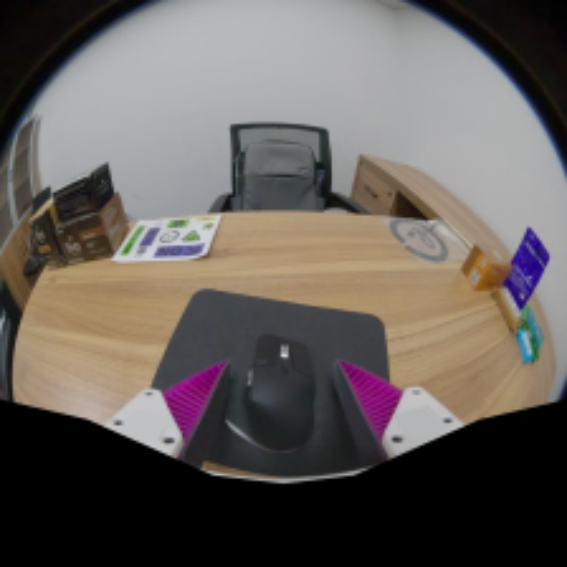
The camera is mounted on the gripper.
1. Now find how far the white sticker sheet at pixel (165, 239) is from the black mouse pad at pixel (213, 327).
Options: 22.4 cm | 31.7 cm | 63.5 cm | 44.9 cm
22.4 cm
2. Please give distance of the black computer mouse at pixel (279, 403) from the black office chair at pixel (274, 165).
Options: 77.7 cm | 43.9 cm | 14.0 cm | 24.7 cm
77.7 cm
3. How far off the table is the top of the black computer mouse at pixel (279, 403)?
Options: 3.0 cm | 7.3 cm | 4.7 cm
4.7 cm
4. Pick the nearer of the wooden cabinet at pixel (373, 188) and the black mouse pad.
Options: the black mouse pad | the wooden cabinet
the black mouse pad
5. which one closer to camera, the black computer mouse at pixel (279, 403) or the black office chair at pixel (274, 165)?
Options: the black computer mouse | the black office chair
the black computer mouse
